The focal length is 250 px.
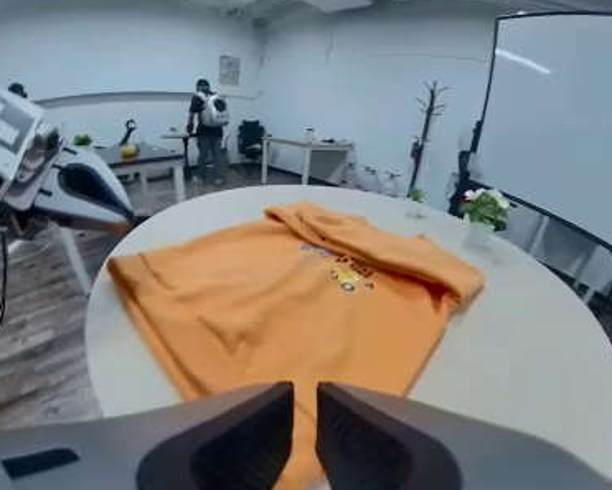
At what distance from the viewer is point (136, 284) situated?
10.22 inches

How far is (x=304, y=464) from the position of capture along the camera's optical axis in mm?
133

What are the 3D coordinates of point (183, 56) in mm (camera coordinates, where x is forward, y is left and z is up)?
(3535, 2098, 3289)

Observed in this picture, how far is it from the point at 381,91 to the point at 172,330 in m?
3.805

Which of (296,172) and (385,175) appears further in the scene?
(296,172)

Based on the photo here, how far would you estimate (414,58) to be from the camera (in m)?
2.650

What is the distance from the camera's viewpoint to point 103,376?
16.6 centimetres

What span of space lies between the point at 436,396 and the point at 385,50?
4015 millimetres

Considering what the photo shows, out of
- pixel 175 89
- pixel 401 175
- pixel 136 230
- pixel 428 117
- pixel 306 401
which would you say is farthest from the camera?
pixel 175 89

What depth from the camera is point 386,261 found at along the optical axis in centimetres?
36.1

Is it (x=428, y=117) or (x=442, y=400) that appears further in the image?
(x=428, y=117)

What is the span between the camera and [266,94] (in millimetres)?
4620

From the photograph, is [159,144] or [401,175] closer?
[401,175]

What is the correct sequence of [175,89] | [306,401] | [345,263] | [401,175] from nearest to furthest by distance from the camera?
[306,401]
[345,263]
[401,175]
[175,89]

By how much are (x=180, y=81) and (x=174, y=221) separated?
4.665m

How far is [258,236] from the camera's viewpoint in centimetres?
44.9

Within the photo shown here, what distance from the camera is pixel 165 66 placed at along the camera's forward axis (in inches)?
134.36

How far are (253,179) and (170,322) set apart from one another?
4.220 m

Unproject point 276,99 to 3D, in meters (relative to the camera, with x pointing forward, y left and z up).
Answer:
(4.477, 0.573, 2.820)

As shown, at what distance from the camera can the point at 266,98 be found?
4.643m

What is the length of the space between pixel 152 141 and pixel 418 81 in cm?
416.8

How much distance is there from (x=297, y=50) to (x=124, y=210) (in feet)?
16.362

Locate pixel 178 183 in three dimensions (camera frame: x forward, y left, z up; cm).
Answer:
(144.0, 78.7, 38.7)
